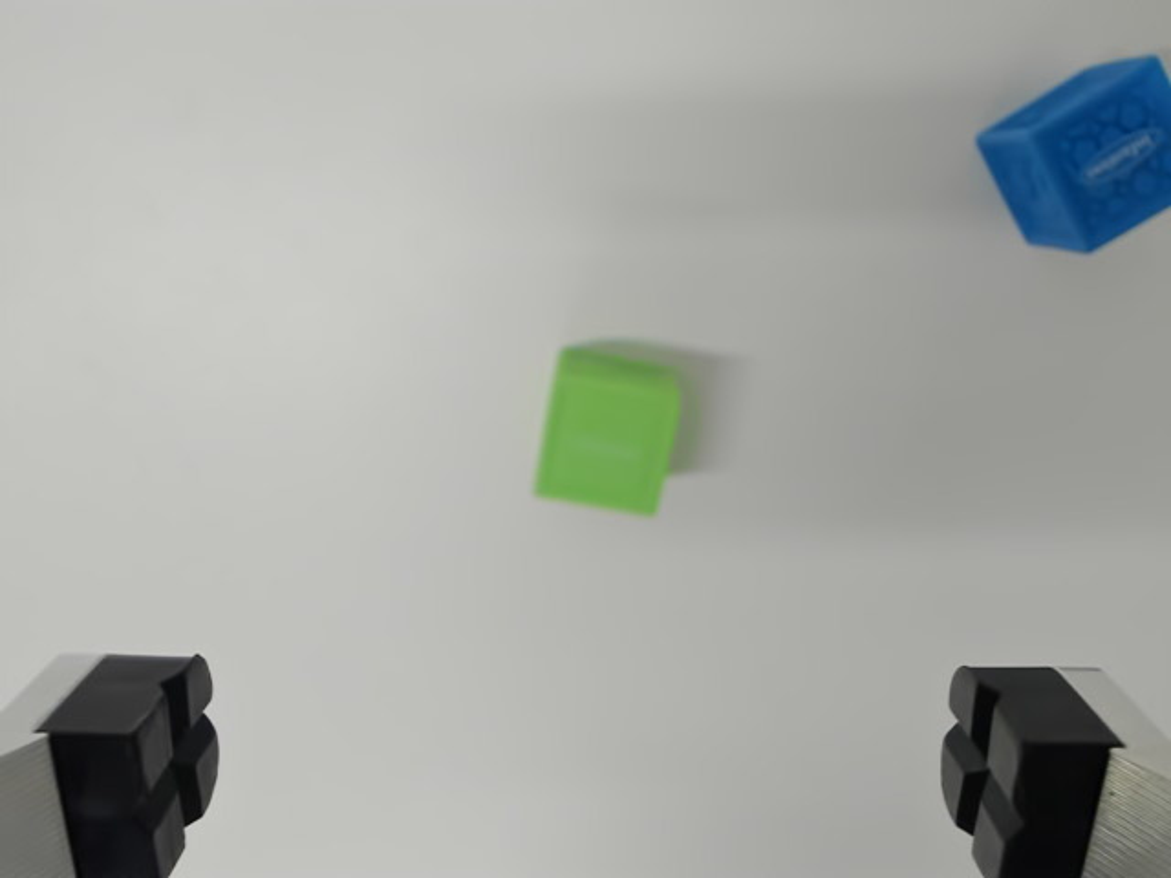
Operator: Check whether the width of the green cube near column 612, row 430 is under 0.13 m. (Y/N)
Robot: Y
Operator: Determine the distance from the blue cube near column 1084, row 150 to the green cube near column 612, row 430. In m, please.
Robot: around 0.207 m
